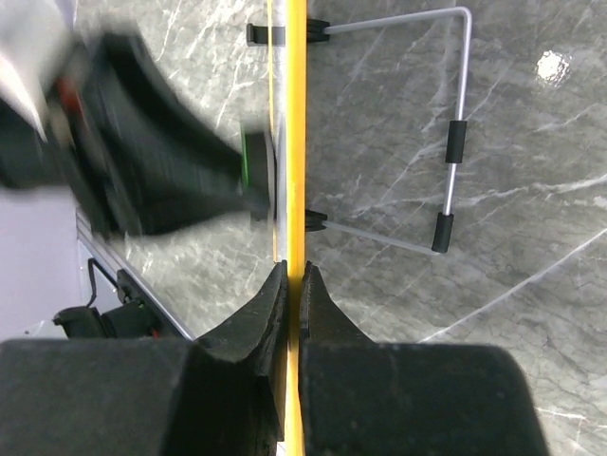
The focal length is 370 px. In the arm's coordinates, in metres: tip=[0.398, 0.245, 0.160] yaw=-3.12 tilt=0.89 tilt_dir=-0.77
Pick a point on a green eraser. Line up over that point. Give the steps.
Green eraser: pixel (254, 166)
Where the gripper would land: (444, 207)
Offset right in the picture ≈ -0.083 m
Offset up in the picture ≈ 0.031 m
Picture right, in the arm's axes = (cos(yaw), sin(yaw)) = (cos(-3.12), sin(-3.12)) = (-1.000, -0.022)
Picture up, in the arm's axes = (-sin(yaw), cos(yaw)) = (0.022, -1.000)
Move = offset right × picture right + offset up × picture up = -0.083 × (-1.000, -0.022) + 0.031 × (0.022, -1.000) = (0.084, -0.029) m
Target = tip + move = (0.398, 0.245) + (0.084, -0.029) = (0.482, 0.216) m
Length of the move = √(0.084² + (-0.029)²) = 0.089 m
Lined up before the move (within 0.02 m)? 0.089 ≥ 0.02, so no
